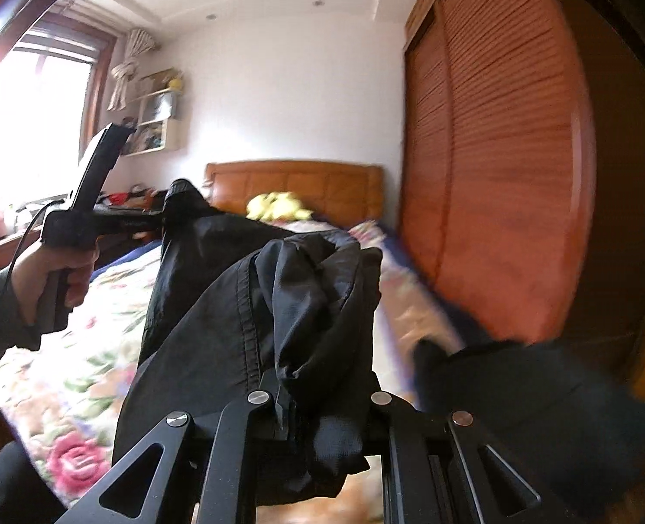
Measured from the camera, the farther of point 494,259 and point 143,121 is point 143,121.
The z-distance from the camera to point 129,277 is 0.95 meters.
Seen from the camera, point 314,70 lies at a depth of 1.83 meters.
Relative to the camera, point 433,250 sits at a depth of 1.06 meters.
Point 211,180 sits 2.06 meters from the camera.
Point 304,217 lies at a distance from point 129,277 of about 1.19 meters.
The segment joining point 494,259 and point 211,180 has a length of 2.14 meters.
